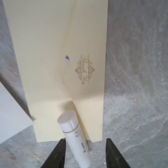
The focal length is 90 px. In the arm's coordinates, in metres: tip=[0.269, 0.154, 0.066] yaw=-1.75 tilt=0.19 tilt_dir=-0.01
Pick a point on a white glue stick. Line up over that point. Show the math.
White glue stick: at (74, 135)
Where the gripper would land: (83, 115)
Error right in the image ≈ -0.012 m
Error up in the image ≈ -0.012 m
Image right, in the arm's axes = (cos(yaw), sin(yaw)) = (cos(-1.75), sin(-1.75)) = (-0.178, -0.984)
Image up, in the arm's axes = (-sin(yaw), cos(yaw)) = (0.984, -0.178)
Move = error right × image right + error up × image up = -0.012 × (-0.178, -0.984) + (-0.012) × (0.984, -0.178) = (-0.010, 0.014) m
New position = tip + move = (0.269, 0.154) + (-0.010, 0.014) = (0.259, 0.168) m
Distance to move = √((-0.010)² + 0.014²) = 0.017 m
Already lined up (within 0.02 m)? 0.017 < 0.02, so yes
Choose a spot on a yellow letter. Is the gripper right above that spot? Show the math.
Yellow letter: at (48, 58)
Where the gripper would land: (83, 115)
Error right in the image ≈ -0.044 m
Error up in the image ≈ 0.078 m
Image right, in the arm's axes = (cos(yaw), sin(yaw)) = (cos(-1.75), sin(-1.75)) = (-0.178, -0.984)
Image up, in the arm's axes = (-sin(yaw), cos(yaw)) = (0.984, -0.178)
Move = error right × image right + error up × image up = -0.044 × (-0.178, -0.984) + 0.078 × (0.984, -0.178) = (0.085, 0.029) m
New position = tip + move = (0.269, 0.154) + (0.085, 0.029) = (0.354, 0.183) m
Distance to move = √(0.085² + 0.029²) = 0.090 m
Lined up (within 0.02 m)? 0.090 ≥ 0.02, so no
